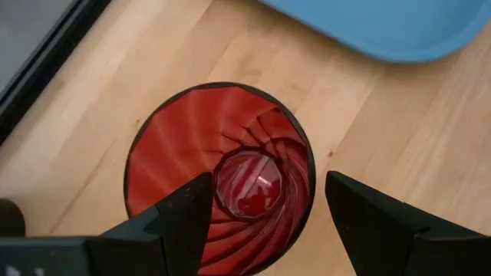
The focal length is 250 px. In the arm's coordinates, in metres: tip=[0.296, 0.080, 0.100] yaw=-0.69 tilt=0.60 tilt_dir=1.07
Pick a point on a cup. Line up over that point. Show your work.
Cup: at (219, 176)
Spot straight below the gripper: (271, 184)
Error right in the image: about -0.025 m
Error up in the image: about 0.004 m
Image right, in the arm's axes = (cos(yaw), sin(yaw)) = (cos(-0.69), sin(-0.69)) = (0.771, -0.637)
Image up, in the arm's axes = (-sin(yaw), cos(yaw)) = (0.637, 0.771)
Move = error right * image right + error up * image up = -0.025 * (0.771, -0.637) + 0.004 * (0.637, 0.771) = (-0.017, 0.019) m
Goal = tip + move = (0.296, 0.080) + (-0.017, 0.019) = (0.279, 0.099) m
Length of the move = sqrt((-0.017)^2 + 0.019^2) = 0.025 m
Lined up before moving (within 0.02 m)? 0.025 >= 0.02, so no
